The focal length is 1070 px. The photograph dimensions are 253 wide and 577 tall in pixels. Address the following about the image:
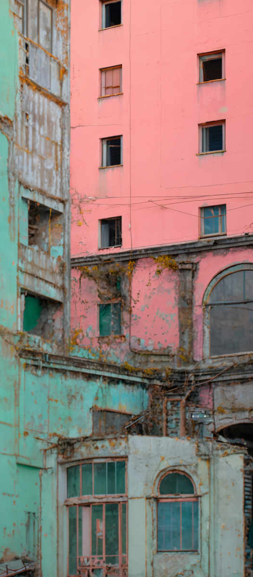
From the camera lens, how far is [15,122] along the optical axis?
1170 inches

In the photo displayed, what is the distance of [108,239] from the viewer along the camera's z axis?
39405 mm

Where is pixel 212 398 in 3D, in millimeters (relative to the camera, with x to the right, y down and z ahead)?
(2599, 3325, 32501)

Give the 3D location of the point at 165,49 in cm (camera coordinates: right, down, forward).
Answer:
(143, -872, 3913)

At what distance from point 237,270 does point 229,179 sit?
397cm

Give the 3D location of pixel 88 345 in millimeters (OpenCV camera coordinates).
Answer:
(-1302, 1927, 36681)

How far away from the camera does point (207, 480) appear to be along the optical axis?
21802 millimetres

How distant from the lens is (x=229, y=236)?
35672mm

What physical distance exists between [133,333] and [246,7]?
12.1m

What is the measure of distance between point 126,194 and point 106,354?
6481 millimetres

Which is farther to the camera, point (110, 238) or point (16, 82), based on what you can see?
point (110, 238)

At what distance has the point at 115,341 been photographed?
3642cm

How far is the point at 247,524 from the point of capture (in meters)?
21.7

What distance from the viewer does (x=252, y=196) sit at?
36099 millimetres

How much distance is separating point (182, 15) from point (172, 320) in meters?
11.6

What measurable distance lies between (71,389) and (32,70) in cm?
963

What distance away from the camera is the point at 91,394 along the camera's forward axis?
30.3 m

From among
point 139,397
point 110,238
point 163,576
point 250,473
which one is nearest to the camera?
point 163,576

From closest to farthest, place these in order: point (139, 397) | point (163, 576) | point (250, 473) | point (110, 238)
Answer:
point (163, 576), point (250, 473), point (139, 397), point (110, 238)

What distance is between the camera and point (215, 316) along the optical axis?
113 feet

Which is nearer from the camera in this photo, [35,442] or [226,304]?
[35,442]

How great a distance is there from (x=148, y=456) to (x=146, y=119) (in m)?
19.3

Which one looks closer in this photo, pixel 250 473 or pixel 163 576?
pixel 163 576
